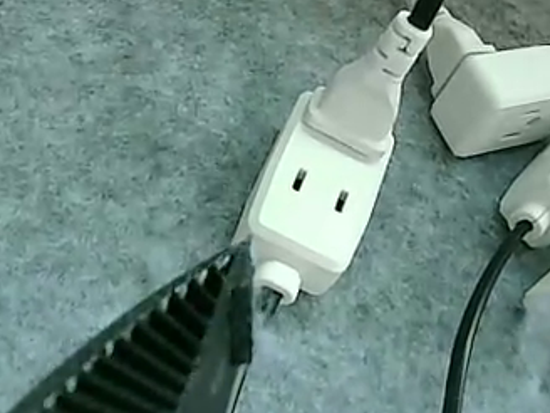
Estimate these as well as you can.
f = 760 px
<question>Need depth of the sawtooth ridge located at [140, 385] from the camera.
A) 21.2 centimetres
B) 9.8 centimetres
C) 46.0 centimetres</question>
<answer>B)</answer>
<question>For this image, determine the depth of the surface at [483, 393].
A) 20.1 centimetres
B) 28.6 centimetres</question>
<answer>A)</answer>
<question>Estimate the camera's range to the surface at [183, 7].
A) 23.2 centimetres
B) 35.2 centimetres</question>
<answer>A)</answer>
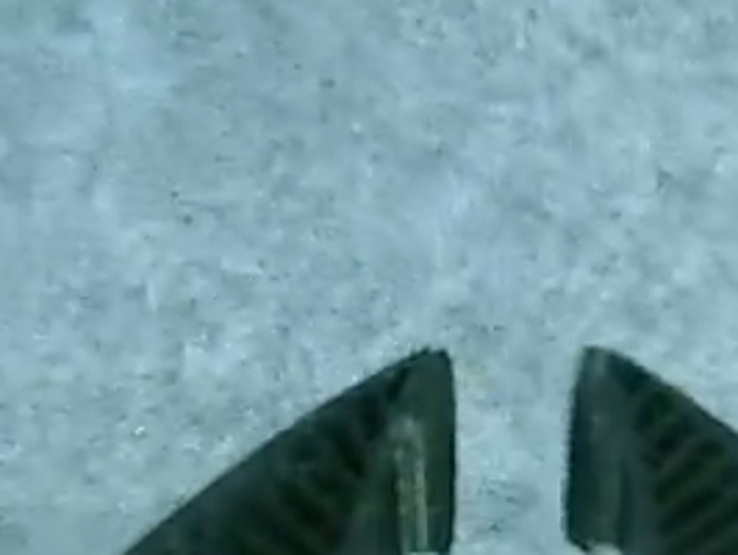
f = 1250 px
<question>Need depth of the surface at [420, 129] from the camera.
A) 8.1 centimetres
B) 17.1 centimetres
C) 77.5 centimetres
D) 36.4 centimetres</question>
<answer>B)</answer>
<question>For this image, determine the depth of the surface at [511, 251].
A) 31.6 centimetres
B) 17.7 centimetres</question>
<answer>B)</answer>
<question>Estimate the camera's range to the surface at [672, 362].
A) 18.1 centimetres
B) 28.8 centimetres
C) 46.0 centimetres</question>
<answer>A)</answer>
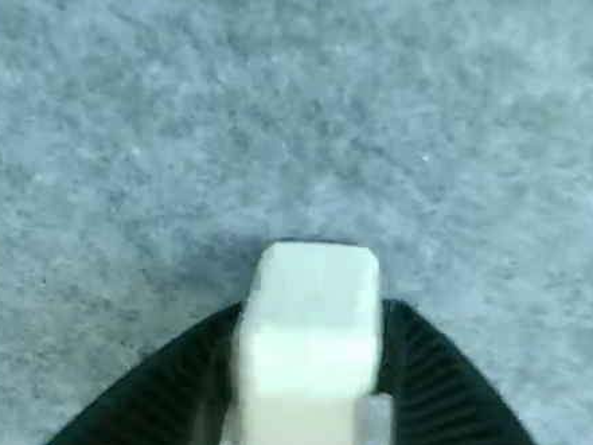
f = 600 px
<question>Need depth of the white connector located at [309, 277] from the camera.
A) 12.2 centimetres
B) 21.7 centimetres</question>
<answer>A)</answer>
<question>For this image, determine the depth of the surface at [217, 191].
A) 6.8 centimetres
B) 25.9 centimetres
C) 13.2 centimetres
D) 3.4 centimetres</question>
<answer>C)</answer>
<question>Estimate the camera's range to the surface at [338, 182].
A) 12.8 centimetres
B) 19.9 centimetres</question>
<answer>A)</answer>
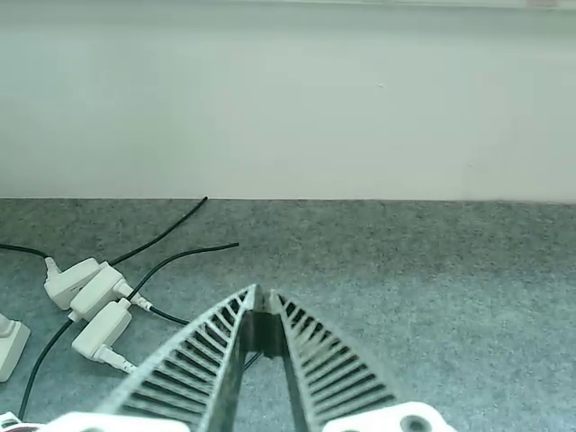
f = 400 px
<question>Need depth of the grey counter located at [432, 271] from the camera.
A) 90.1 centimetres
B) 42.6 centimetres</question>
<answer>B)</answer>
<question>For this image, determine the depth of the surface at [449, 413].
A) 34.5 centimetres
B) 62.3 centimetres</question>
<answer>A)</answer>
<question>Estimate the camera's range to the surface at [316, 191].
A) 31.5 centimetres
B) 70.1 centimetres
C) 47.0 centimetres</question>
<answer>C)</answer>
